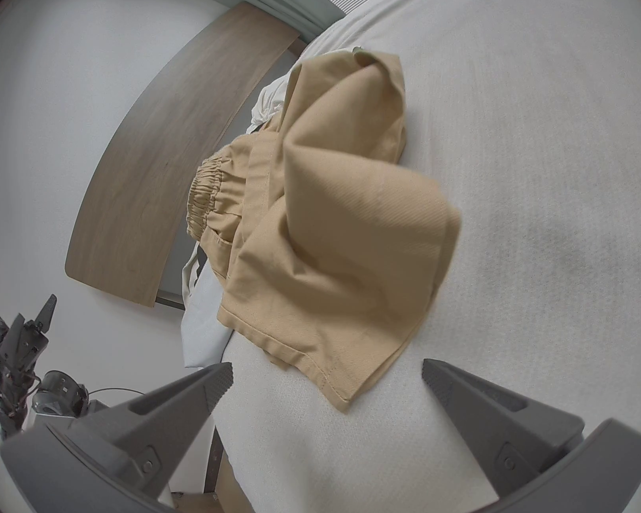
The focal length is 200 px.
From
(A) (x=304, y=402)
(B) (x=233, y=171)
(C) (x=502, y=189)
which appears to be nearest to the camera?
(C) (x=502, y=189)

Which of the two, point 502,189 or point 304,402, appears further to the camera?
point 304,402

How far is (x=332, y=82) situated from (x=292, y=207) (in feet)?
0.305

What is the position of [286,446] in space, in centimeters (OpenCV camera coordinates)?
(-2.6, 14.0, 11.6)

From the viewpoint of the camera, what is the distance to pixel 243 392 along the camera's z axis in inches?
7.14

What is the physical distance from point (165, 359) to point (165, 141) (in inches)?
35.75

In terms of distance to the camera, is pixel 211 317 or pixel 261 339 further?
pixel 211 317

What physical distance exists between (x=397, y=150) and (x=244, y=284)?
0.425ft

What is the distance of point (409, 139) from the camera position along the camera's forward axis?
0.418ft

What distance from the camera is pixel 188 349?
0.249 metres

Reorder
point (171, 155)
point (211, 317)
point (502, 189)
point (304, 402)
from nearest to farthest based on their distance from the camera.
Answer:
point (502, 189), point (304, 402), point (211, 317), point (171, 155)

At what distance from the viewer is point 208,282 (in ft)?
0.994

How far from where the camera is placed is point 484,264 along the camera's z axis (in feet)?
0.241

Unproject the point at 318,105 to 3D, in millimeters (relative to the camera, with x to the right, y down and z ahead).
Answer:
(-2, -74, 87)

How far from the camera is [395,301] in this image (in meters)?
0.089

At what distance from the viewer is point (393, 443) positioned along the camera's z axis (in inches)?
2.81

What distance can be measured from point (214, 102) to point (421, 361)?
1002 millimetres

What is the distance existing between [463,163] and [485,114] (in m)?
0.041

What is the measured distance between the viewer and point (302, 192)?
73 mm

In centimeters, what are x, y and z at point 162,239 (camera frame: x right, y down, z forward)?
(-57.6, -6.5, 63.7)

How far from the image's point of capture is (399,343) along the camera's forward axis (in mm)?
88

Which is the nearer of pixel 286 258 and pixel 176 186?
pixel 286 258

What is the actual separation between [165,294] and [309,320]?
2.776 feet
